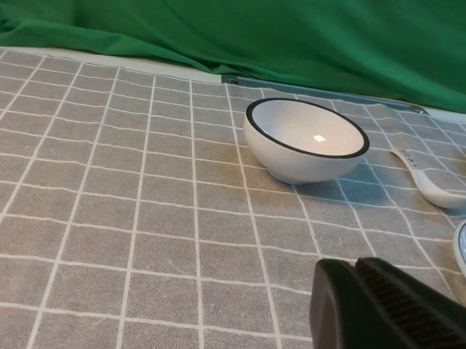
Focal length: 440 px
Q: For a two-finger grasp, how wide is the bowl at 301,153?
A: 102 mm
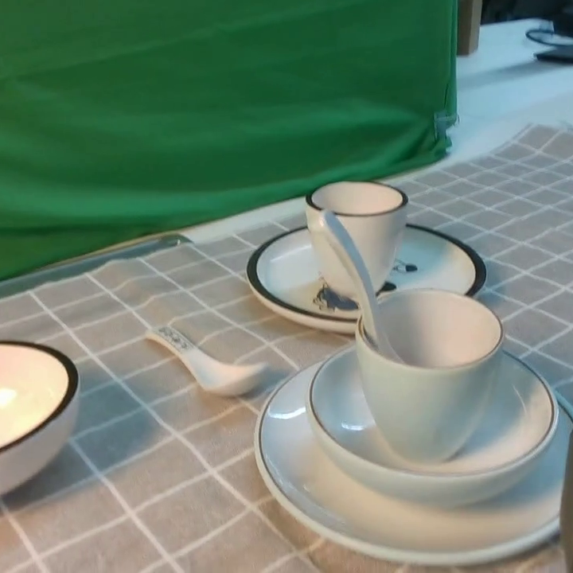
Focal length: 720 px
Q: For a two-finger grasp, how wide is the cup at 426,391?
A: 67 mm
